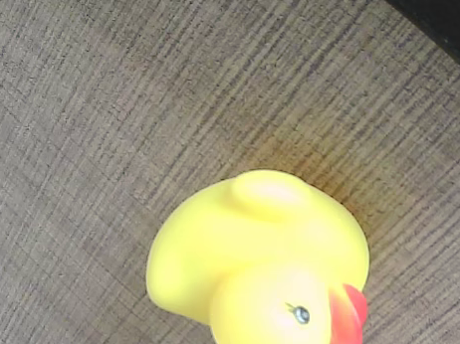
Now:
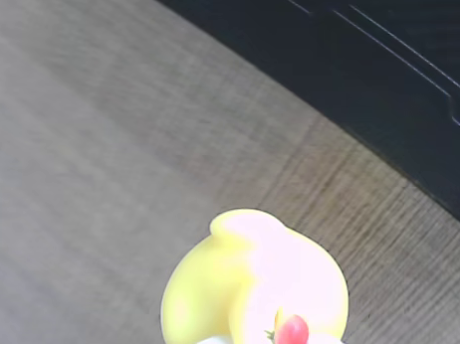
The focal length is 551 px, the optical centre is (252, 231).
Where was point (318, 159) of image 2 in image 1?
[300, 30]
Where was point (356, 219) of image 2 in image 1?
[348, 111]
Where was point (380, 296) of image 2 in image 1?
[374, 220]
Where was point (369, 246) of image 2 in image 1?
[363, 148]
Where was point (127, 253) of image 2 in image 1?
[56, 162]
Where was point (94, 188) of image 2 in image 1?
[22, 81]
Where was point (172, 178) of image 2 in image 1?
[114, 60]
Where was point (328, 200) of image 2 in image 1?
[310, 84]
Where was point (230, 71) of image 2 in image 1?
out of view
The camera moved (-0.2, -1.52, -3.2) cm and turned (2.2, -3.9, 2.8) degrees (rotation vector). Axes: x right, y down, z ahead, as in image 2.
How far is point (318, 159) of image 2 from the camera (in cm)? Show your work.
Same point in image 1: (300, 30)
Lens distortion: too large to triangulate
Depth ≈ 12.0 cm
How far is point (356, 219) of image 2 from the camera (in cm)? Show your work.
Same point in image 1: (348, 111)
Lens distortion: too large to triangulate
Depth ≈ 12.3 cm
